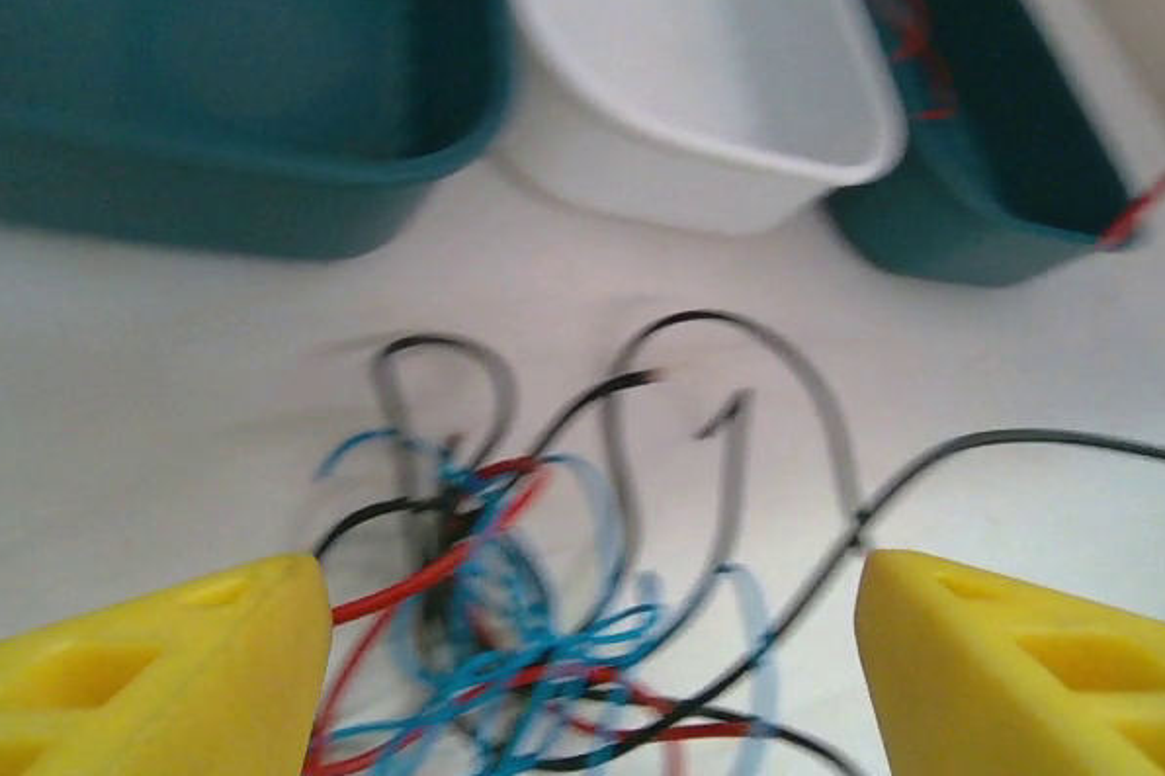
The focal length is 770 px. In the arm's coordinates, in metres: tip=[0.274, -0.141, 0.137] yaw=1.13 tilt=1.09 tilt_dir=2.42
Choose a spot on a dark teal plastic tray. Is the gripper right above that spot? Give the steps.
Dark teal plastic tray: at (229, 43)
Going straight down, the gripper lands at: (358, 693)
Gap right in the picture ≈ -0.074 m
Gap up in the picture ≈ 0.188 m
Picture right, in the arm's axes = (cos(yaw), sin(yaw)) = (cos(1.13), sin(1.13)) = (0.427, 0.904)
Picture up, in the arm's axes = (-sin(yaw), cos(yaw)) = (-0.904, 0.427)
Move = gap right · picture right + gap up · picture up = -0.074 · (0.427, 0.904) + 0.188 · (-0.904, 0.427) = (-0.202, 0.013) m
New position = tip + move = (0.274, -0.141) + (-0.202, 0.013) = (0.072, -0.128) m
Distance to move = √((-0.202)² + 0.013²) = 0.202 m
Lined up (within 0.02 m)? 0.202 ≥ 0.02, so no
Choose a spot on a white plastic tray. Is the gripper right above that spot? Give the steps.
White plastic tray: at (706, 57)
Going straight down, the gripper lands at: (358, 693)
Gap right in the picture ≈ 0.121 m
Gap up in the picture ≈ 0.284 m
Picture right, in the arm's axes = (cos(yaw), sin(yaw)) = (cos(1.13), sin(1.13)) = (0.427, 0.904)
Picture up, in the arm's axes = (-sin(yaw), cos(yaw)) = (-0.904, 0.427)
Move = gap right · picture right + gap up · picture up = 0.121 · (0.427, 0.904) + 0.284 · (-0.904, 0.427) = (-0.205, 0.231) m
New position = tip + move = (0.274, -0.141) + (-0.205, 0.231) = (0.069, 0.090) m
Distance to move = √((-0.205)² + 0.231²) = 0.309 m
Lined up (within 0.02 m)? 0.309 ≥ 0.02, so no
